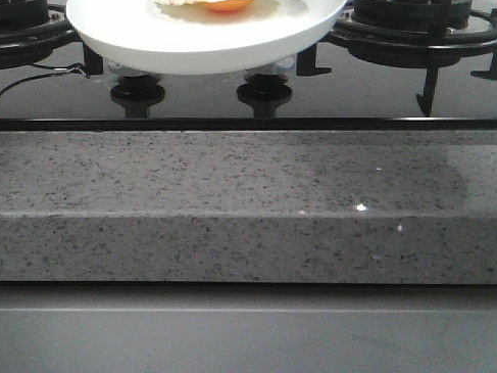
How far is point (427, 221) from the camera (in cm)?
23.0
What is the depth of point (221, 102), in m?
0.856
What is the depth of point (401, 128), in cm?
30.9
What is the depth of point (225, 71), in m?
0.267
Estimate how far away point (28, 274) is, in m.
0.246
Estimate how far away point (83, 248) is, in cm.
23.9
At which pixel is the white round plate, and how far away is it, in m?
(112, 3), 0.378 m
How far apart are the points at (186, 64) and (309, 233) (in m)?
0.106
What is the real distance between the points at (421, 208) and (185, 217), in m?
0.109
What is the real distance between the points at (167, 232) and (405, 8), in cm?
35.1
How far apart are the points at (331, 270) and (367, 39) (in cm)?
28.2
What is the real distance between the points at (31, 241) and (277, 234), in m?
0.116
